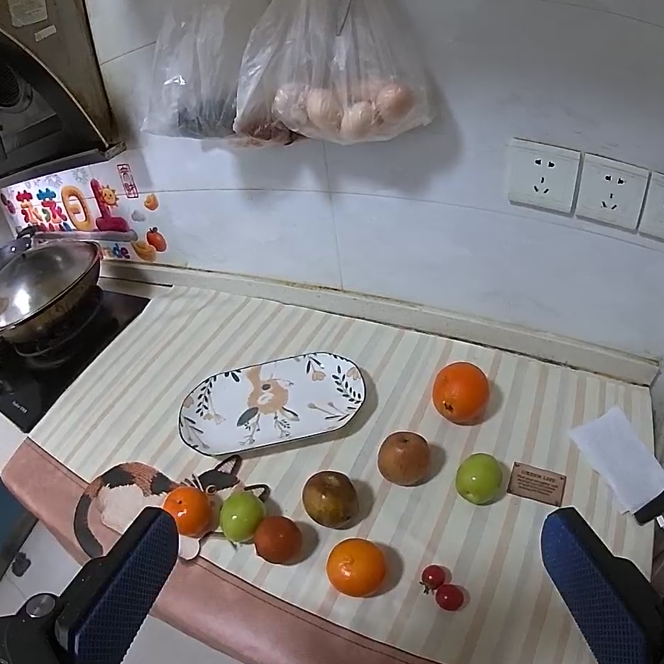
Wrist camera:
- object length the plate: 11.0 inches
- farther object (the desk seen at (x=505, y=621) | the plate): the plate
